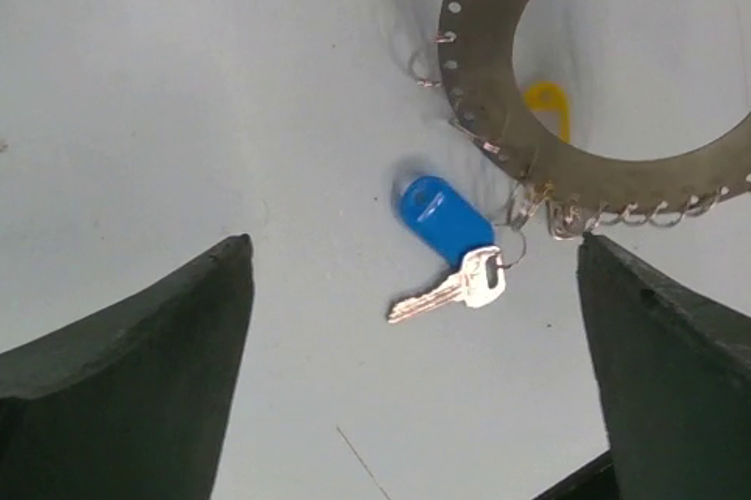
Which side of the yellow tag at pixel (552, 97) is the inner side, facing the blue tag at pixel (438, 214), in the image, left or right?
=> left
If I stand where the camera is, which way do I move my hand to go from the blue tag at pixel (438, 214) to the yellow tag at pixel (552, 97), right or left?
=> right
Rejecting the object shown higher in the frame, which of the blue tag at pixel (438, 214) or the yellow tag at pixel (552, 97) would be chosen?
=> the blue tag
